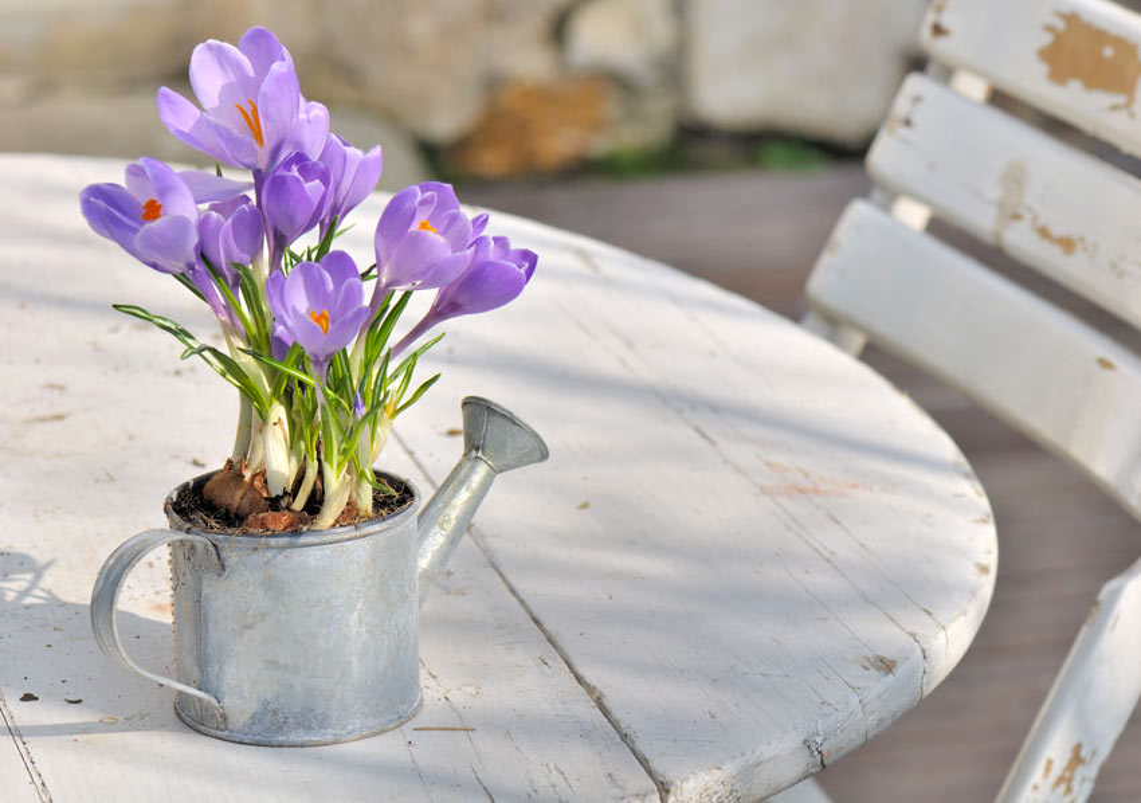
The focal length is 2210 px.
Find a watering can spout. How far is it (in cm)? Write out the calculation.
Location: (473, 480)
Edge pixels: (422, 603), (510, 412)
Apparent size = √((510 - 422)² + (603 - 412)²) = 210 px
Physical size ≈ 7.8 cm
Distance = focal length · physical size / apparent size = 2210 · 7.8 / 210 = 82.1 cm
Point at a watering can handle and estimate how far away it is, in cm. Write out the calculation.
Location: (112, 598)
Edge pixels: (130, 539), (152, 680)
Apparent size = √((152 - 130)² + (680 - 539)²) = 143 px
Physical size ≈ 4.6 cm
Distance = focal length · physical size / apparent size = 2210 · 4.6 / 143 = 71.1 cm
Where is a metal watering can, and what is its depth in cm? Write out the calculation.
Location: (313, 606)
Edge pixels: (160, 682), (547, 453)
Apparent size = √((547 - 160)² + (682 - 453)²) = 450 px
Physical size ≈ 15.2 cm
Distance = focal length · physical size / apparent size = 2210 · 15.2 / 450 = 74.6 cm
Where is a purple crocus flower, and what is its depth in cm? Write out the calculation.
Location: (244, 105)
Edge pixels: (164, 86), (328, 129)
Apparent size = √((328 - 164)² + (129 - 86)²) = 170 px
Physical size ≈ 5.5 cm
Distance = focal length · physical size / apparent size = 2210 · 5.5 / 170 = 71.5 cm
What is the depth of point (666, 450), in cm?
100.2
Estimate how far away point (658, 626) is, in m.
0.846
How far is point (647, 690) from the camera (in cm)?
80.0
